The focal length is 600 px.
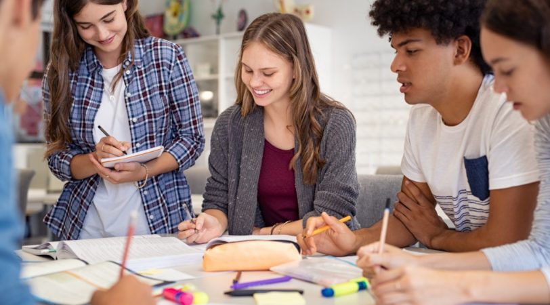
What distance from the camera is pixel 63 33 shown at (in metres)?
1.88

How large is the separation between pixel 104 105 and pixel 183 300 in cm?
106

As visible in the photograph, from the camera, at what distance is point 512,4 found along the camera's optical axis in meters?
1.05

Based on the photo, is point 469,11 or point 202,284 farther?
point 469,11

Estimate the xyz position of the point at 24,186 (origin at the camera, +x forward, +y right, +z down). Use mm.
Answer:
(3477, -1444, 193)

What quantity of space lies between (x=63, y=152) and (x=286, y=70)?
0.75m

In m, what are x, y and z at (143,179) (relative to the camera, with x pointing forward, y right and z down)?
(1.84, -0.40, 0.08)

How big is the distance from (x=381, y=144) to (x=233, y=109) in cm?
350

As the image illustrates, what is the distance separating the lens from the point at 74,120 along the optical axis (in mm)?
1906

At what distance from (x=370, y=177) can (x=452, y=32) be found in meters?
1.01

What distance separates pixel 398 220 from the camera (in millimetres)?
1640

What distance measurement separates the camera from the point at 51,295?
104 centimetres

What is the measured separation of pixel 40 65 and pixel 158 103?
5748 millimetres

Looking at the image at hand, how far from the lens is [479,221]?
4.94 ft

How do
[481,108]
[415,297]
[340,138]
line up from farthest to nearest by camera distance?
[340,138]
[481,108]
[415,297]

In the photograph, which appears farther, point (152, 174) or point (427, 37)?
point (152, 174)

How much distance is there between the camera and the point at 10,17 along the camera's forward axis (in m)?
0.79

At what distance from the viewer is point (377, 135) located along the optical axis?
17.6ft

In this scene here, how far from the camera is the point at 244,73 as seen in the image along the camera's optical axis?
1.90m

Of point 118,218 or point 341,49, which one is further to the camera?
point 341,49

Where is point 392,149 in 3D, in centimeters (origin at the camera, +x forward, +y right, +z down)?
(528, 103, -3)

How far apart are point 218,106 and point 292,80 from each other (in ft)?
14.1

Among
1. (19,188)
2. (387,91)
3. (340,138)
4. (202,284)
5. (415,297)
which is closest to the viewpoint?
(415,297)
